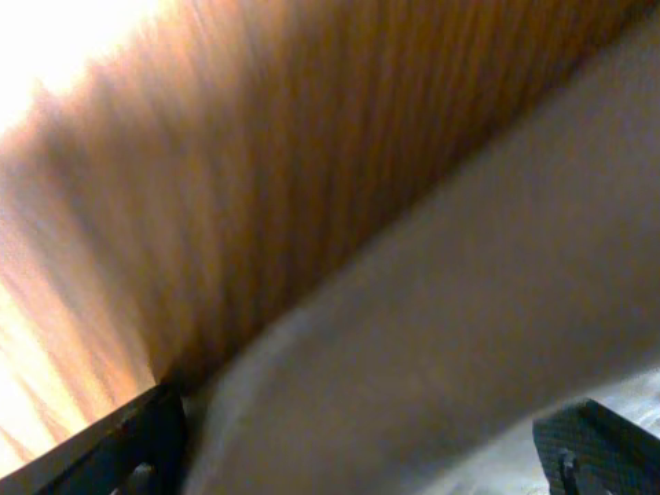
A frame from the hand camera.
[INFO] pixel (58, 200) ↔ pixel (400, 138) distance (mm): 52
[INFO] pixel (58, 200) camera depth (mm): 65
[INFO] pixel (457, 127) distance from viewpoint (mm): 75
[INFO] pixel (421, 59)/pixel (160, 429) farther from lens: pixel (160, 429)
